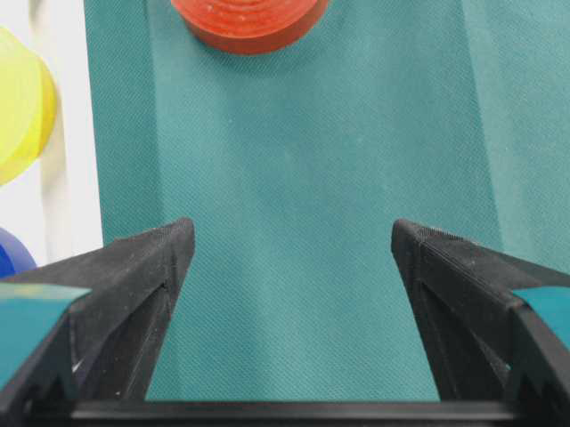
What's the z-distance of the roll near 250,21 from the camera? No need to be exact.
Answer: Looks like 0.23 m.
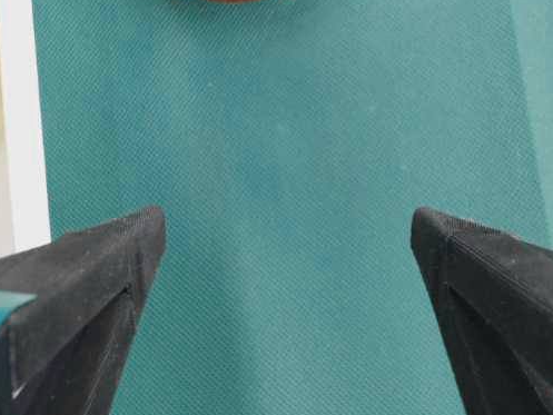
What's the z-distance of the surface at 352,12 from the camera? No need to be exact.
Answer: Looks like 0.25 m.
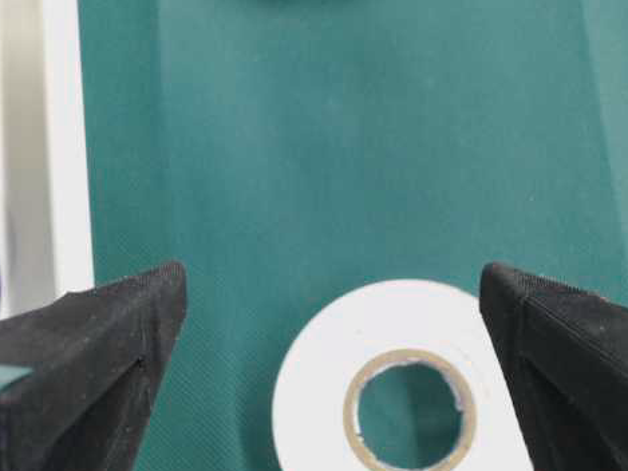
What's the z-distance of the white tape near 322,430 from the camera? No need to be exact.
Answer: Looks like 0.24 m.
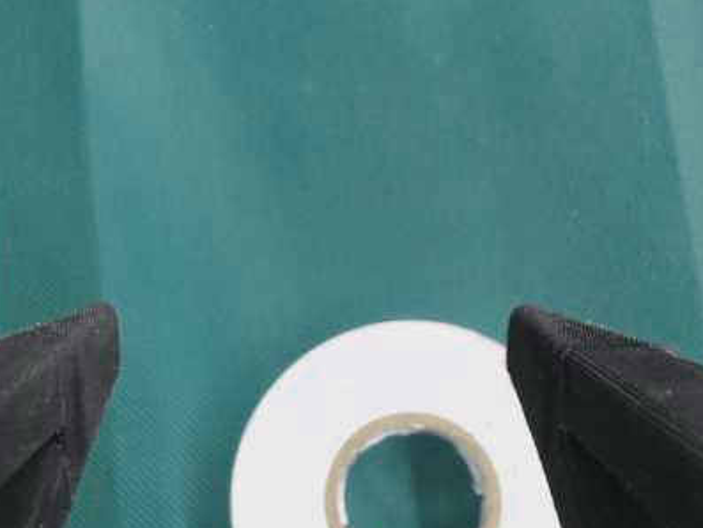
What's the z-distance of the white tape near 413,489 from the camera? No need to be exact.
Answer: Looks like 0.25 m.
